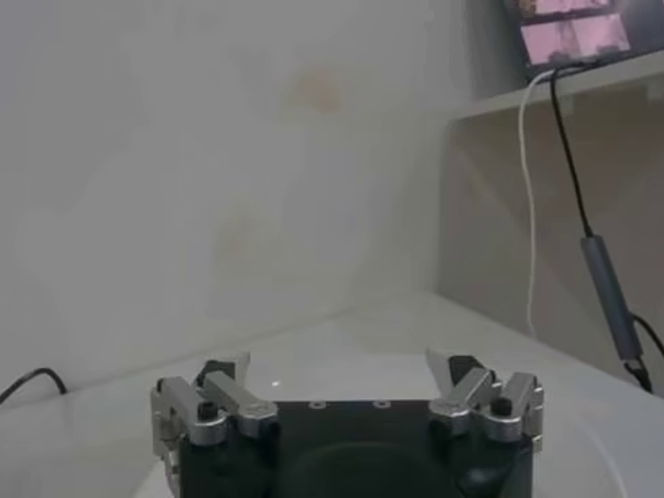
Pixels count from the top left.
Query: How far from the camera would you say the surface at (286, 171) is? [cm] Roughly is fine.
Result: about 57 centimetres
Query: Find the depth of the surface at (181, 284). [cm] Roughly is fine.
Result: about 56 centimetres
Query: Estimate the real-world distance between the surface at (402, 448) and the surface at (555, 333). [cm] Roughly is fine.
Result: about 69 centimetres
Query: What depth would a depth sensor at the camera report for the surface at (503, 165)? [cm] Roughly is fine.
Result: about 66 centimetres
